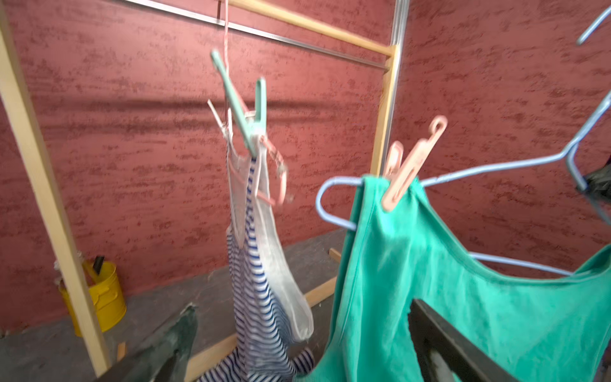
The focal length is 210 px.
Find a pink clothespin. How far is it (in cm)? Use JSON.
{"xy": [410, 168], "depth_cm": 16.6}
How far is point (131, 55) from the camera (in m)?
0.460
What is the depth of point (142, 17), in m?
0.452
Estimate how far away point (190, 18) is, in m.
0.260
